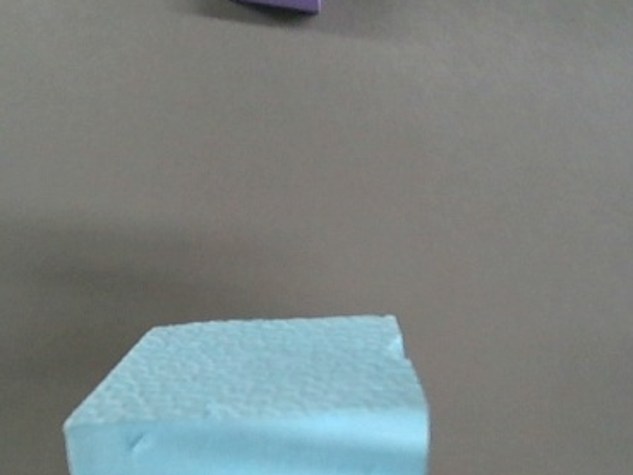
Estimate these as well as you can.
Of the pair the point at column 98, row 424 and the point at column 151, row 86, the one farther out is the point at column 151, row 86.
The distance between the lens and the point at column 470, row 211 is 42.6cm.
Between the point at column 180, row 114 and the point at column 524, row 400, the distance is 29.6cm.
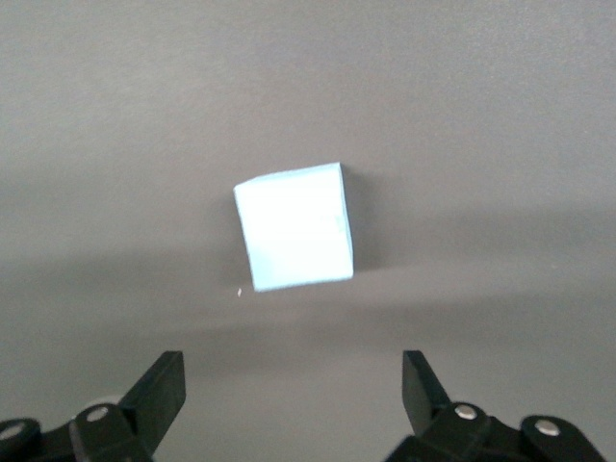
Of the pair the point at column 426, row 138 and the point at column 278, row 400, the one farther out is the point at column 278, row 400.
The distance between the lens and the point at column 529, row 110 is 23.9cm.
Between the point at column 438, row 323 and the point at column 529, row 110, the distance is 15.9cm.
